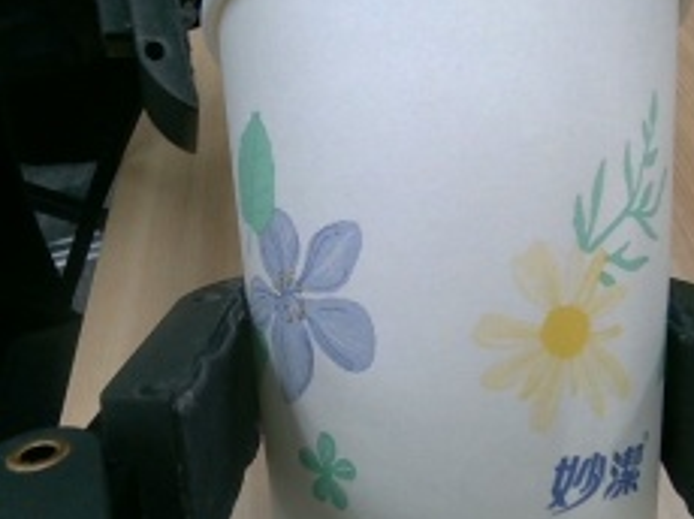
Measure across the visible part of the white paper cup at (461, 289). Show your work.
True size ≈ 5.2 cm
Opposite edges: (248, 289), (665, 289)
Apparent size = 665 - 248 = 417 px
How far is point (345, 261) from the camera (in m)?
0.073
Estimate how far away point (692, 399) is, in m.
0.081
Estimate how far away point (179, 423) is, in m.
0.065
